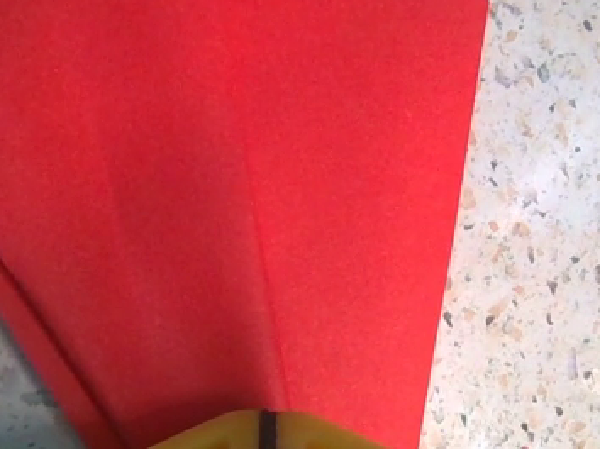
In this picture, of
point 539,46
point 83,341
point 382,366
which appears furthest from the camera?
point 539,46

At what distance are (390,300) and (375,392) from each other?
0.049 ft

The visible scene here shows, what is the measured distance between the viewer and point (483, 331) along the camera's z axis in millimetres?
118

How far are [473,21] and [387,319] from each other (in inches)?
2.28

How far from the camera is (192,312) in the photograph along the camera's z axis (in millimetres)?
93

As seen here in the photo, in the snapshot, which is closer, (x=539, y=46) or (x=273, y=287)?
(x=273, y=287)

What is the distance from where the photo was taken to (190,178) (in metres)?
0.09

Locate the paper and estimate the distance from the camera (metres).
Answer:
(207, 112), 0.096 metres

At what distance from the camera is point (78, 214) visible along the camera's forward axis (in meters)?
0.09

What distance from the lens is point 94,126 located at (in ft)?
0.29

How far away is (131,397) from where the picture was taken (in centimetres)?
8.8

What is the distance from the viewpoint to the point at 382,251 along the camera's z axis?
0.11 m

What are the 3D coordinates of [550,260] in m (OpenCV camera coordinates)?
(0.047, 0.007, 0.127)

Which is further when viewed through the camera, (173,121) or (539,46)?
(539,46)

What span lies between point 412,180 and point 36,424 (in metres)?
0.07

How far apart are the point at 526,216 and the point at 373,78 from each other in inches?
1.57

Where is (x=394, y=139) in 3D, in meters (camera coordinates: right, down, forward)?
(0.016, -0.014, 0.112)

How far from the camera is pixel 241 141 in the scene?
0.10 metres
